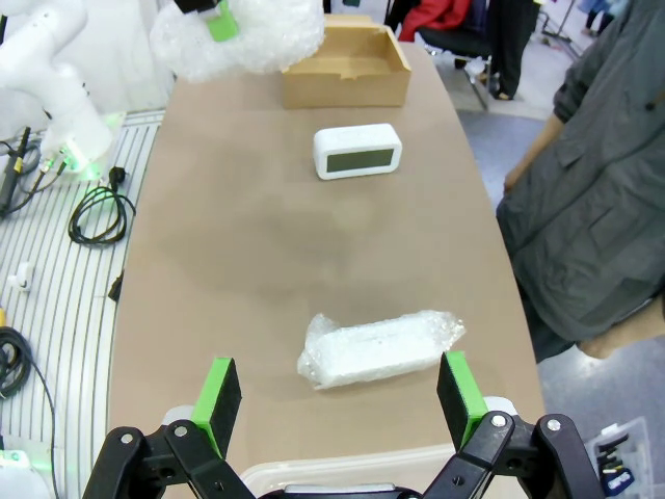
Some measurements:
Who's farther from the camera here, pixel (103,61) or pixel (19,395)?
That's pixel (103,61).
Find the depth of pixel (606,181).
It's about 456 mm away.
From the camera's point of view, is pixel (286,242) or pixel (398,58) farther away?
That would be pixel (398,58).
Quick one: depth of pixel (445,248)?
Maybe 564 mm.
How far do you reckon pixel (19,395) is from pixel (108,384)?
That's roughly 225 mm.
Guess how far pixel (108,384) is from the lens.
The camera is 555 mm from pixel (108,384).
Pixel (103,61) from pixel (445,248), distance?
approx 1933 mm
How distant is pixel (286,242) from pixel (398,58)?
~442 mm
